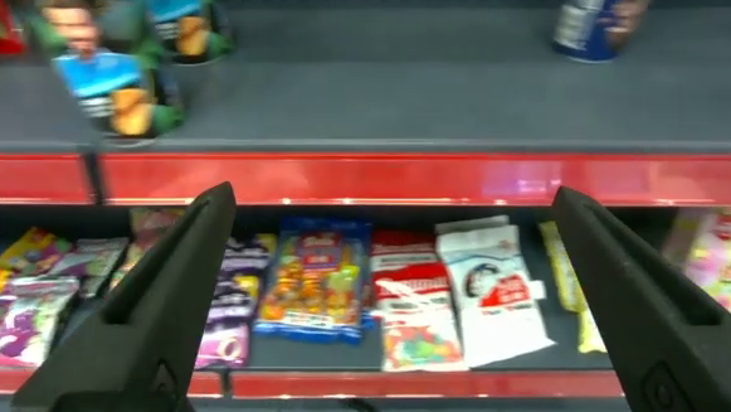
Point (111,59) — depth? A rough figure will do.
approx. 28 centimetres
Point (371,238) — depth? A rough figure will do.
approx. 77 centimetres
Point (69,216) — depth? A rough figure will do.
approx. 80 centimetres
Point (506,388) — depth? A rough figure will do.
approx. 62 centimetres
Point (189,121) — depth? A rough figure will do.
approx. 34 centimetres
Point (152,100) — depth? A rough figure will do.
approx. 31 centimetres
